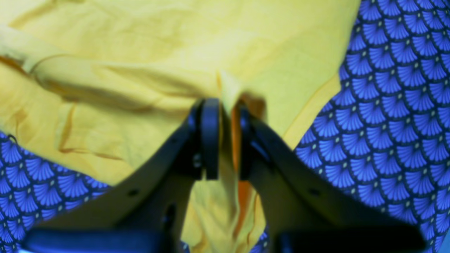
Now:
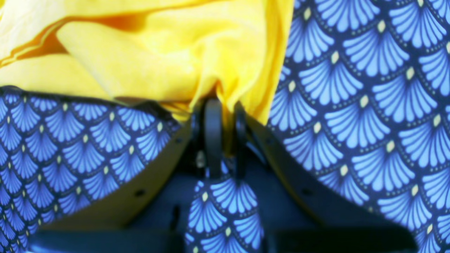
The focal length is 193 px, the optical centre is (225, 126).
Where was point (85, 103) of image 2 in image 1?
hidden
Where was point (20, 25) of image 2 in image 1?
[109, 143]
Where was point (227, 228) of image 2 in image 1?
out of view
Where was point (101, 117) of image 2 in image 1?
hidden
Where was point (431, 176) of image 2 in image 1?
out of view
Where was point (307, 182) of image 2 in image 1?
on the gripper
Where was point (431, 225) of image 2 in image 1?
out of view
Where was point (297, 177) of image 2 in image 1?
on the gripper
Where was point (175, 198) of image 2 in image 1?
on the gripper
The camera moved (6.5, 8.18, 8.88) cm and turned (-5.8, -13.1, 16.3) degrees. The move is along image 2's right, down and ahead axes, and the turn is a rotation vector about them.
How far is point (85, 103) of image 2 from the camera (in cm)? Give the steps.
Match in image 1: hidden, so can't triangulate
Depth ≈ 13.3 cm
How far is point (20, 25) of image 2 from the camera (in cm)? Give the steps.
Match in image 1: (109, 143)
Lens distortion: too large to triangulate
Depth ≈ 11.4 cm
